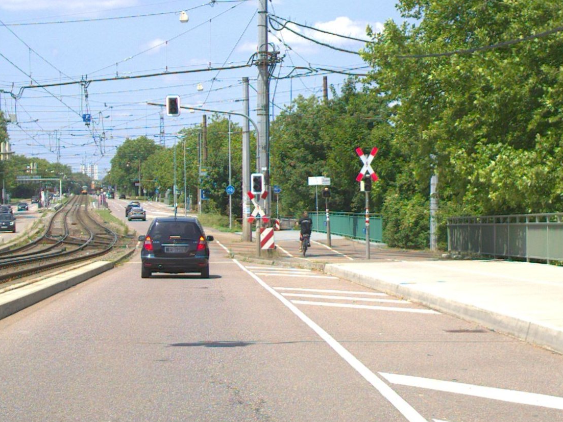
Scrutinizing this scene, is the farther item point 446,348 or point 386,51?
point 386,51

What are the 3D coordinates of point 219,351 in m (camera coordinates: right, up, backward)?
(-0.65, -1.46, -18.23)

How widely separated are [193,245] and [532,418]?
3195 centimetres

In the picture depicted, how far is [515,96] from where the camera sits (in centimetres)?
4612

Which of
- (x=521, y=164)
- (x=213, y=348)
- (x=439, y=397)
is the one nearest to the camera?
(x=439, y=397)

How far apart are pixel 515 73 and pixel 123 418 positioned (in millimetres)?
35034

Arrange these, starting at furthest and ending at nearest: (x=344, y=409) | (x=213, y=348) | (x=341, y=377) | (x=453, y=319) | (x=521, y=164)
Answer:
(x=521, y=164), (x=453, y=319), (x=213, y=348), (x=341, y=377), (x=344, y=409)

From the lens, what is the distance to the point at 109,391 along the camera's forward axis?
46.1ft

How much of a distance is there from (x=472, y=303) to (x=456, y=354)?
767cm

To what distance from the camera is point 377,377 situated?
1543 cm

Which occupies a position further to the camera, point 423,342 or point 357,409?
point 423,342

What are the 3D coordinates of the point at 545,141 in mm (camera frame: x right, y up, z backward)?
(7410, 1939, -49412)

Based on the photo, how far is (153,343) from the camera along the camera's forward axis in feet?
63.0

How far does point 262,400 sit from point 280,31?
55.9 m

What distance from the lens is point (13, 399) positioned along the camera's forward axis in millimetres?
13388

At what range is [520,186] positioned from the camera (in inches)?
1757

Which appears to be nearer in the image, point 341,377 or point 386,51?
point 341,377

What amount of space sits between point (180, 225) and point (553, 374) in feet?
95.0

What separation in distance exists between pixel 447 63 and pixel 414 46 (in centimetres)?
162

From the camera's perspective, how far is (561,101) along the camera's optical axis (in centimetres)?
4604

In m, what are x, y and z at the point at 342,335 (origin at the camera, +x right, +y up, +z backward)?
(0.72, -1.47, -20.81)

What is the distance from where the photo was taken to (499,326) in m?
22.7

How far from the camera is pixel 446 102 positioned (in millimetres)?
48654
